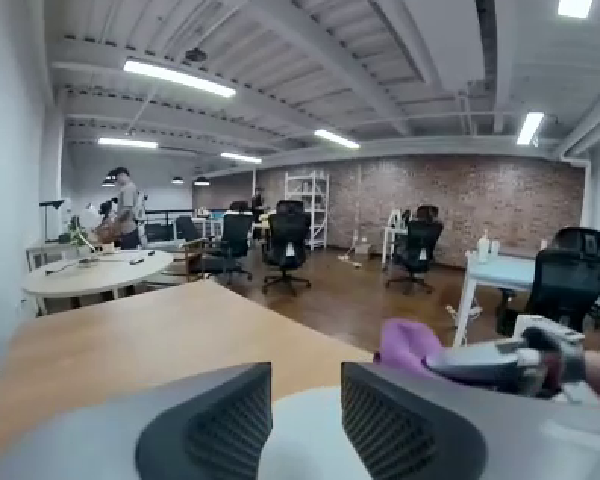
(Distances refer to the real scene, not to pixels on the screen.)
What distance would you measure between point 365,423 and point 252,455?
5.9cm

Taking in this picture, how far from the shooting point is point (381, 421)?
0.072 metres

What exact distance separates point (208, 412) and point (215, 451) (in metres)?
0.020

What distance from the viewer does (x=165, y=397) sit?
0.064 m

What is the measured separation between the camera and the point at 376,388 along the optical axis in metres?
0.078

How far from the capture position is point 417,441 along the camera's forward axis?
0.174 ft

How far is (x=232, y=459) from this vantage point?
0.235 feet

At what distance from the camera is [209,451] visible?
0.061 m

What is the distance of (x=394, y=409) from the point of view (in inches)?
2.59

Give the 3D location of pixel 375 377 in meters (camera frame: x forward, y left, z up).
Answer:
(0.083, -0.031, -0.059)

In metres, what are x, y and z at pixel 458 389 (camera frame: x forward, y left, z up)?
(0.059, -0.055, -0.053)

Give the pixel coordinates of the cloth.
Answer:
[408, 342]

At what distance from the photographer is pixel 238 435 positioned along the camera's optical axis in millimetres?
78
